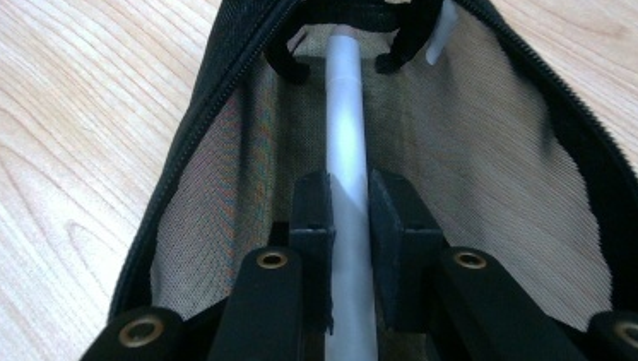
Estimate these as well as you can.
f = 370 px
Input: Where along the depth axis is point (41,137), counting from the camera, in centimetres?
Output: 15.1
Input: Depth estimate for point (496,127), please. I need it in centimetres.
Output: 15.7
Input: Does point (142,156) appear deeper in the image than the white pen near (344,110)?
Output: yes
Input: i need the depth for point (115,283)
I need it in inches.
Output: 5.3
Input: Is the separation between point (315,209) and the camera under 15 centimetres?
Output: yes
